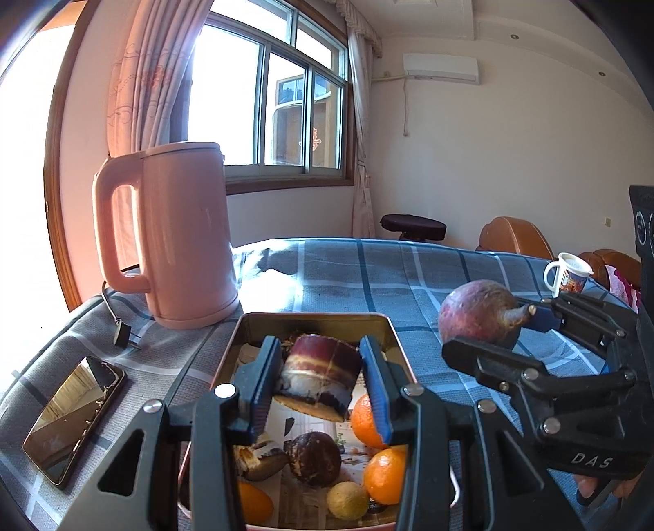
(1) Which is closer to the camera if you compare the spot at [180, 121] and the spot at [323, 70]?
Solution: The spot at [180, 121].
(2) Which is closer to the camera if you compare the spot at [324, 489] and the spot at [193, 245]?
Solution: The spot at [324, 489].
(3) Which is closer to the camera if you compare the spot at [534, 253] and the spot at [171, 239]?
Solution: The spot at [171, 239].
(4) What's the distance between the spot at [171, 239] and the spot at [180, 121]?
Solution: Approximately 90.2 centimeters.
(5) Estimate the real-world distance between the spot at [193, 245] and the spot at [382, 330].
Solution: Approximately 23.3 centimeters.
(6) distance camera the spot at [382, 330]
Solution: Approximately 24.3 centimeters.
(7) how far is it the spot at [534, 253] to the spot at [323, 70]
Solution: Approximately 201.4 centimeters.
